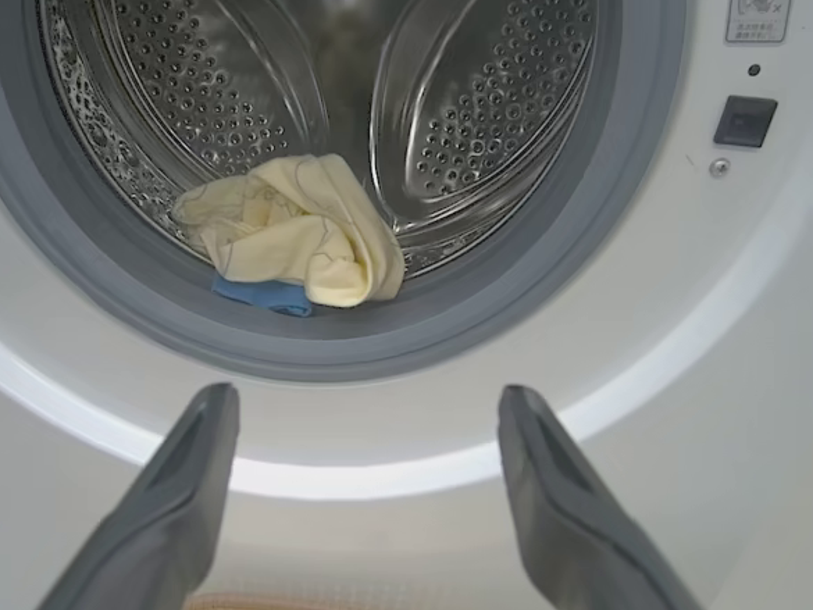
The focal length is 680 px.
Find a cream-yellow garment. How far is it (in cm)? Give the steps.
Pixel: (284, 221)
Edges: (218, 270), (376, 212)
Size in pixels = √((376 - 218)² + (270 - 212)²) = 168 px
True size ≈ 10.1 cm
Depth = focal length × true size / size in pixels = 680 × 10.1 / 168 = 40.9 cm
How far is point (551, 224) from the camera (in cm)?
32.7
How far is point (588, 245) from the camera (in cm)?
33.0
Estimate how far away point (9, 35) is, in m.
0.31
